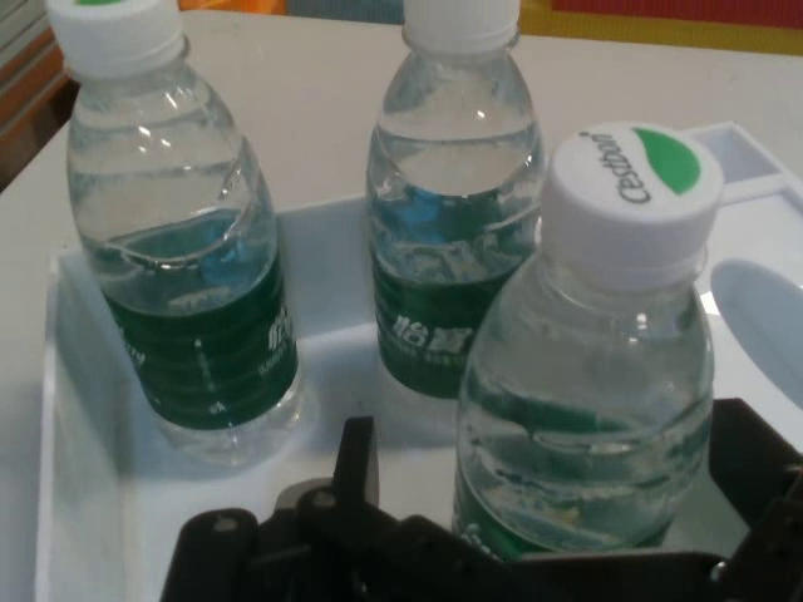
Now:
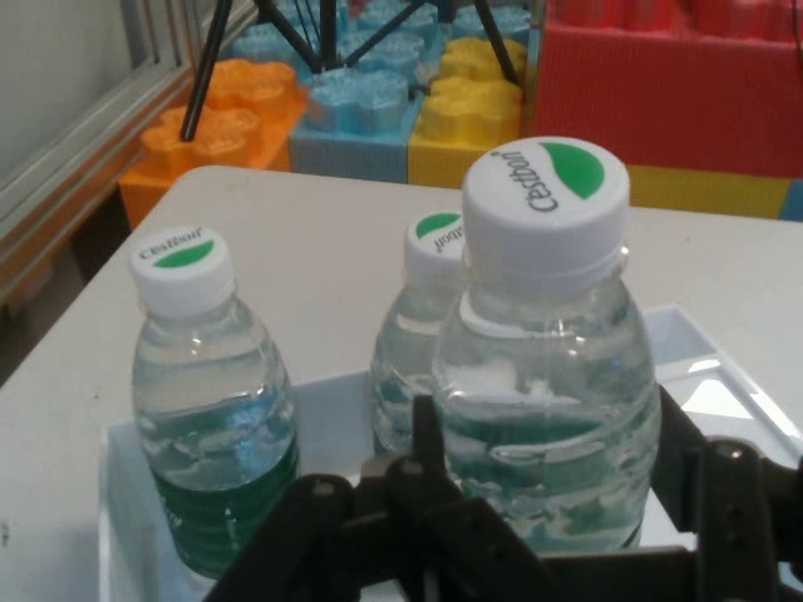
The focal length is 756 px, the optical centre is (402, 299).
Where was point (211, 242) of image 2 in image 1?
out of view
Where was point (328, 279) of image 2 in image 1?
[324, 125]
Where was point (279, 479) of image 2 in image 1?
[259, 309]
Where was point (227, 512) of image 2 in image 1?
[198, 343]
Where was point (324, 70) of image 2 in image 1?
out of view
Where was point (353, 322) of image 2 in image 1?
[353, 171]
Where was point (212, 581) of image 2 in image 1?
[189, 430]
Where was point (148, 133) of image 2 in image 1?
out of view
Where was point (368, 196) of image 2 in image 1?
[369, 39]
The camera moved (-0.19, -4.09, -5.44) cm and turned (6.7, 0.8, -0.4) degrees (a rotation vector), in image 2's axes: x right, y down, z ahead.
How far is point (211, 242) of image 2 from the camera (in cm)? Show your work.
Match in image 1: out of view, so can't triangulate
Estimated depth: about 26.3 cm
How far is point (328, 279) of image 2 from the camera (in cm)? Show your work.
Match in image 1: (324, 125)
Lens distortion: small
Without the rotation = (324, 125) rotated by (-6.7, -0.8, 0.4) degrees = (316, 215)
Shift in y = 215 - 279 = -64 px
Pixels from centre = 215 - 299 = -84 px
Depth = (focal length * move down - pixels from centre * move ahead) / shift = (756 * (-4.09) - (-84) * (-5.44)) / (-64) = (-3092.04 - 456.96) / (-64) = -3549 / (-64) = 55.5 cm
